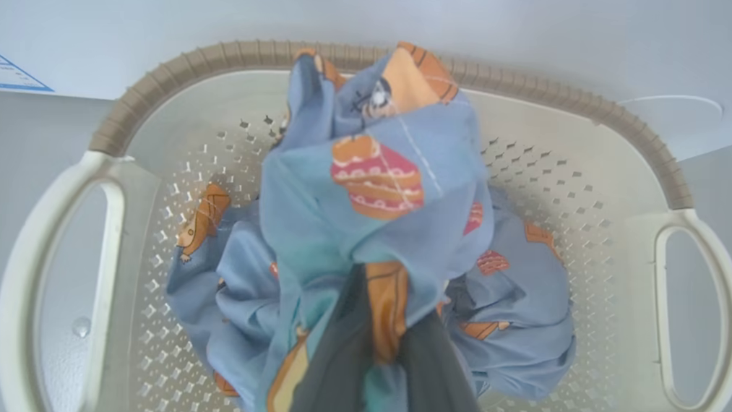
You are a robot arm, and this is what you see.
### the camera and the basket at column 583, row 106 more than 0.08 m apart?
yes

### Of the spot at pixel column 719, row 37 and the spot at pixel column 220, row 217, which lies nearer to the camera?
the spot at pixel column 719, row 37

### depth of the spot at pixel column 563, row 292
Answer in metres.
~0.225 m

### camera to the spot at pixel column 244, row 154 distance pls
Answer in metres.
~0.201 m

